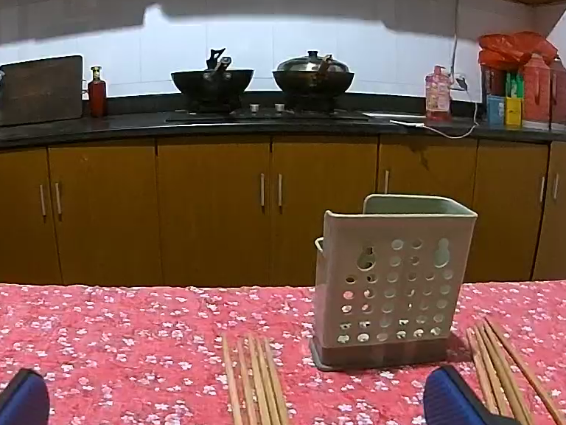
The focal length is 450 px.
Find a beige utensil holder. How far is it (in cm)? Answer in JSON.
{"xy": [391, 282], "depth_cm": 36.3}
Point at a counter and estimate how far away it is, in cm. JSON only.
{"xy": [108, 370], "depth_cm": 38.7}
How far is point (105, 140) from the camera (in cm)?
143.8
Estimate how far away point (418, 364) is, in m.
0.391
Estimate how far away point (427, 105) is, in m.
1.963
